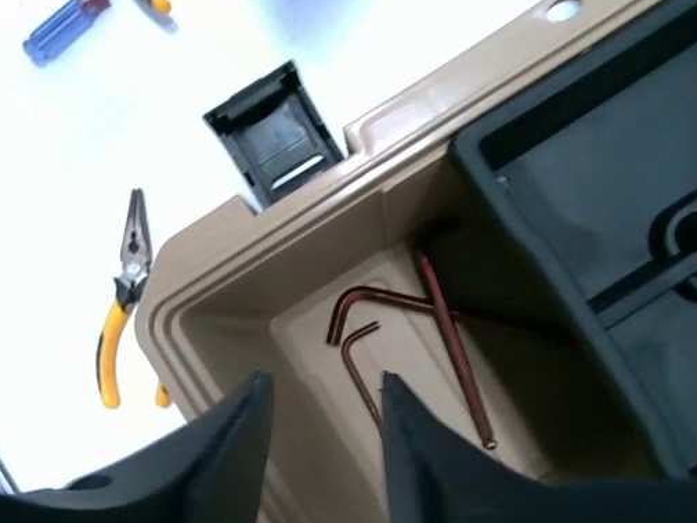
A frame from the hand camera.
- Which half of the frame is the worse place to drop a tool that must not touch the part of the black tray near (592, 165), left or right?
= right
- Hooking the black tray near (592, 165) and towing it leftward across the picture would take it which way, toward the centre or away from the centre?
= toward the centre
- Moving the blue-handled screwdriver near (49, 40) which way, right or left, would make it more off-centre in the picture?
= left
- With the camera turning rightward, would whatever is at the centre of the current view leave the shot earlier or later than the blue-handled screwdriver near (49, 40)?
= later
